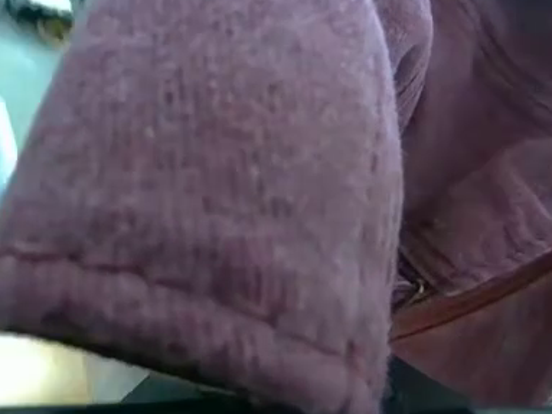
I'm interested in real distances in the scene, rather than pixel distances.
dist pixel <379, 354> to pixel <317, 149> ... 29 millimetres
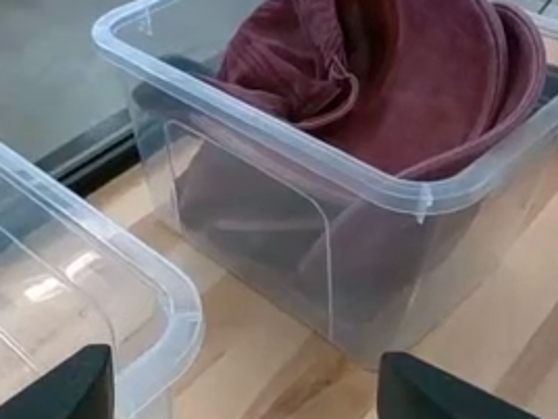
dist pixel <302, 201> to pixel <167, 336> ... 135 millimetres
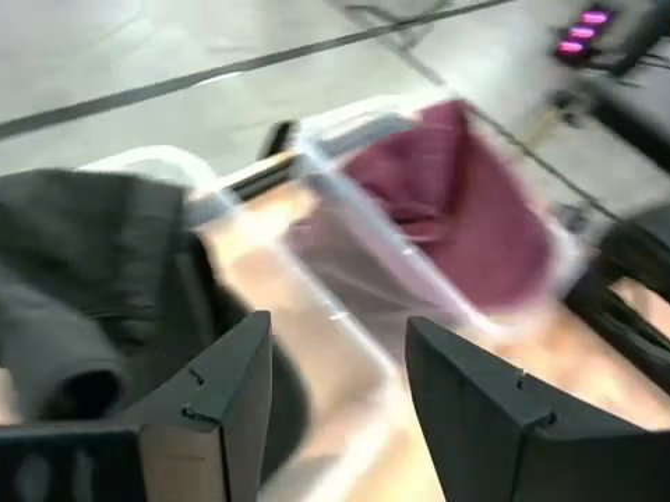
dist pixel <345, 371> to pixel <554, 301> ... 333 millimetres
